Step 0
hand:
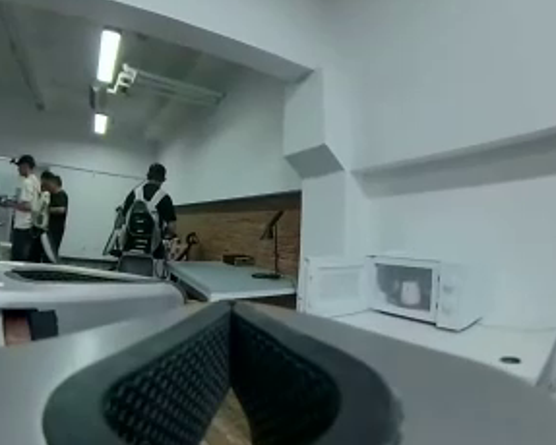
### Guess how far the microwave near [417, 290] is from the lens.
Around 120 centimetres.

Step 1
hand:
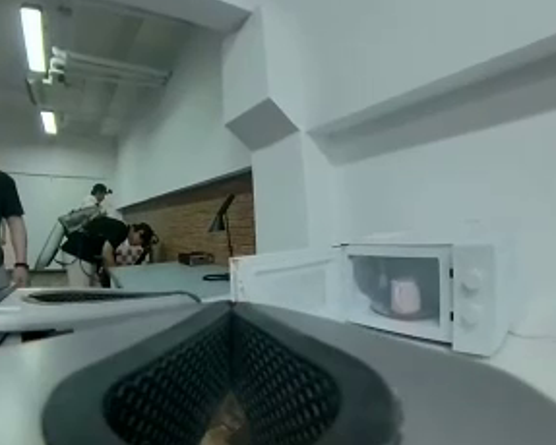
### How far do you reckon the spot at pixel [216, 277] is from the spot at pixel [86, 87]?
Around 351 centimetres.

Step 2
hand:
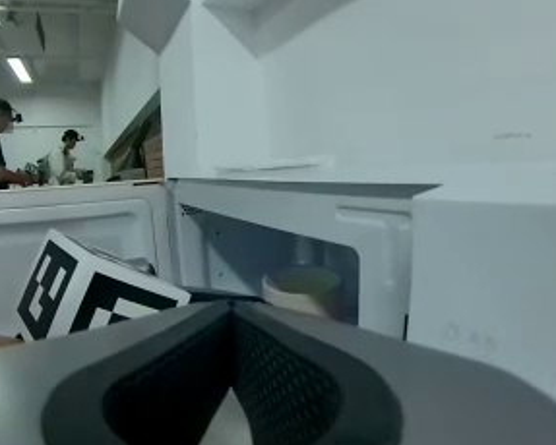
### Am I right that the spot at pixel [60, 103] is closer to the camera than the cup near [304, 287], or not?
Nope.

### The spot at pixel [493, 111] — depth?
Around 34 centimetres.

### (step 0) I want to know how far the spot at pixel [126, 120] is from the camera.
Around 486 centimetres.

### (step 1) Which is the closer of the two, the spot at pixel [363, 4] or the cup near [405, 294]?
The cup near [405, 294].

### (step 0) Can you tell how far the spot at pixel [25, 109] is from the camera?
Around 421 centimetres.

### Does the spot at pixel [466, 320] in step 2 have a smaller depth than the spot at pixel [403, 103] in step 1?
Yep.

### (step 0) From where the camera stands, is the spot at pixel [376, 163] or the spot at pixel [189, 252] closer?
The spot at pixel [376, 163].

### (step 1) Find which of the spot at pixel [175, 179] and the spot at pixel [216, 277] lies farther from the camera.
The spot at pixel [175, 179].

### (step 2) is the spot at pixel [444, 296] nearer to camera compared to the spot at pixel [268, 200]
Yep.

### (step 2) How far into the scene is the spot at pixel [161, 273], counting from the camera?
Around 38 centimetres.

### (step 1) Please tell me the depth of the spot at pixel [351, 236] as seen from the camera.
Around 132 centimetres.

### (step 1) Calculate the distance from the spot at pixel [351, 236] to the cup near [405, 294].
Around 54 centimetres.

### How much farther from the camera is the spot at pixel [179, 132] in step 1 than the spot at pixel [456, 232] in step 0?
122 centimetres.

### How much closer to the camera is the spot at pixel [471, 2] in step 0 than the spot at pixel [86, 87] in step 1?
225 centimetres.

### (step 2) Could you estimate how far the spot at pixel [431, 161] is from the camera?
Around 43 centimetres.

